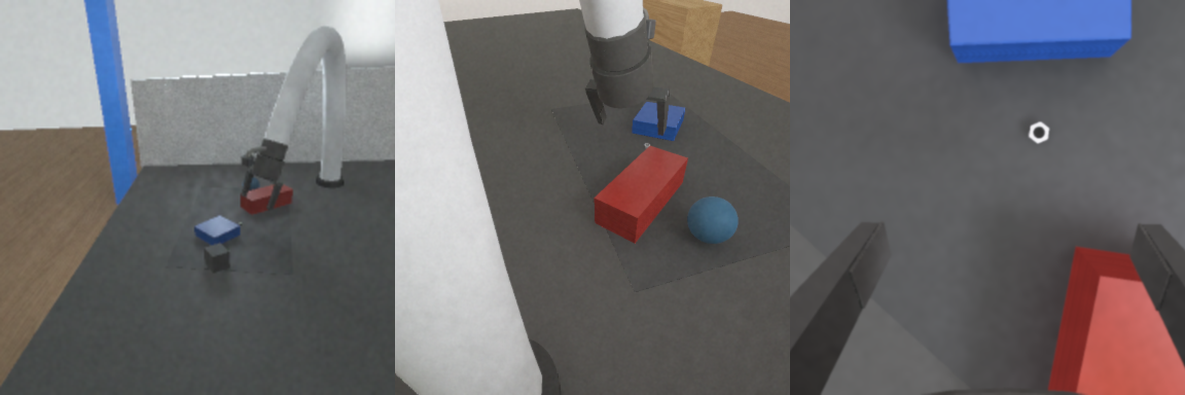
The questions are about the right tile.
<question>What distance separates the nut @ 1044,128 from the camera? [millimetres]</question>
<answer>Looks like 167 millimetres.</answer>
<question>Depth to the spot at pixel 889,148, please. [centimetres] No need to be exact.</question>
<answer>Roughly 18 centimetres from the viewpoint.</answer>
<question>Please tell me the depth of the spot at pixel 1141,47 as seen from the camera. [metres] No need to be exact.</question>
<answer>Looks like 0.16 metres.</answer>
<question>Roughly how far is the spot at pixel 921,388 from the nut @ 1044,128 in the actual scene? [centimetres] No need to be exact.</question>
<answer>About 17 centimetres apart.</answer>
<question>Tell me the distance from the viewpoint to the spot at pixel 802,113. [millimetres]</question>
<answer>The camera is 176 millimetres from the spot at pixel 802,113.</answer>
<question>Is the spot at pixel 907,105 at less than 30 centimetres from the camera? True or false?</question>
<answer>True.</answer>
